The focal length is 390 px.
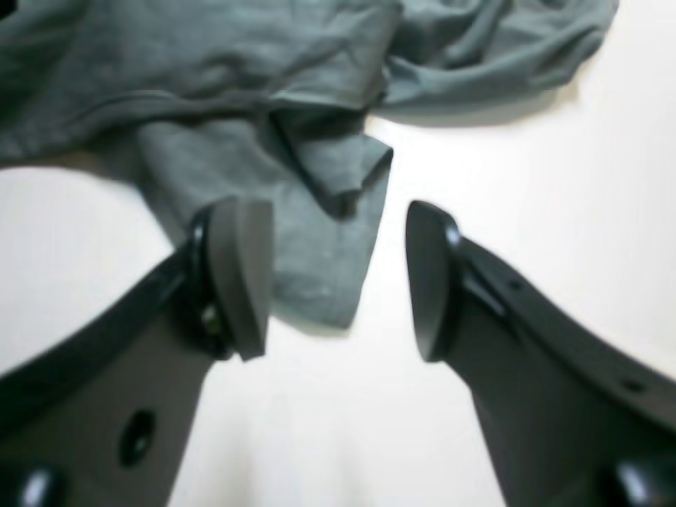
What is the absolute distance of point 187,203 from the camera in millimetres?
190

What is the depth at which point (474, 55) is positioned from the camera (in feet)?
0.84

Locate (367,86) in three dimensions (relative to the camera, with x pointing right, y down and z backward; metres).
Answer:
(0.016, -0.092, -0.211)

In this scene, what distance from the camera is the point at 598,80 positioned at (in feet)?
1.01

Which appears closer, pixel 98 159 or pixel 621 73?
pixel 98 159

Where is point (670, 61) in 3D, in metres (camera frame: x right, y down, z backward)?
(0.292, -0.169, -0.335)

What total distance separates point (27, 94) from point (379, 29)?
0.595 ft

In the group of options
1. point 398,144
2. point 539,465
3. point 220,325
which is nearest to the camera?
point 539,465

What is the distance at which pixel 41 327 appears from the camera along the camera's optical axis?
0.18 meters

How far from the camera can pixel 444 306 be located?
85 mm

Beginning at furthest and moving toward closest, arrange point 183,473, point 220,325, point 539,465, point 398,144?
point 398,144
point 183,473
point 220,325
point 539,465

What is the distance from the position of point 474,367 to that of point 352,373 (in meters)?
0.14

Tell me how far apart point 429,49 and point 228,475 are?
27.1 centimetres

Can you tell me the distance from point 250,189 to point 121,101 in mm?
71

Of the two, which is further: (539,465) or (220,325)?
(220,325)

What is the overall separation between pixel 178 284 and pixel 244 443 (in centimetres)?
14.0

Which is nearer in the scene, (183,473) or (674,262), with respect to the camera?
(183,473)

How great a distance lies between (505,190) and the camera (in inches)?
10.29

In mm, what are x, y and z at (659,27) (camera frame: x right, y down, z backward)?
(289, -203, -342)

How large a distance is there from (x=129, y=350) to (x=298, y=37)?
0.561ft

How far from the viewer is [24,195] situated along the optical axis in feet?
0.62

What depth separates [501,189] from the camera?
0.857 ft

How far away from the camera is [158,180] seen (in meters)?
0.19
